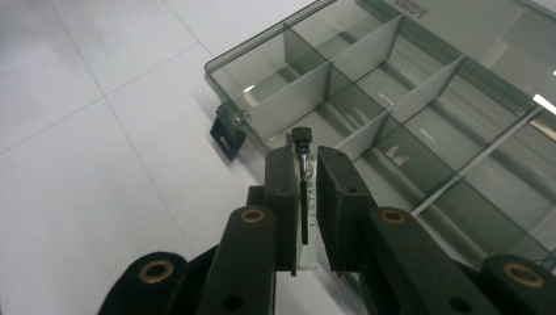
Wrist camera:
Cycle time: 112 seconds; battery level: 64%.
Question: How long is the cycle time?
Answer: 112 seconds

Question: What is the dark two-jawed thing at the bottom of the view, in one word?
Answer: Gripper

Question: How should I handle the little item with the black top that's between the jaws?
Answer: Grip it gently and keep it upright, since it looks slim and breakable.

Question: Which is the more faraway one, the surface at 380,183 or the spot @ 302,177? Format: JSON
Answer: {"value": "surface at 380,183"}

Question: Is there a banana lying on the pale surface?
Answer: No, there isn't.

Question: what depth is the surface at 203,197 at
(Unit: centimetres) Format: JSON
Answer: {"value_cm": 18.7}

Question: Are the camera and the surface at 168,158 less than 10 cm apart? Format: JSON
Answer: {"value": false}

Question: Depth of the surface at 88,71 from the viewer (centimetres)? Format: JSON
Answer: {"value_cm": 24.5}

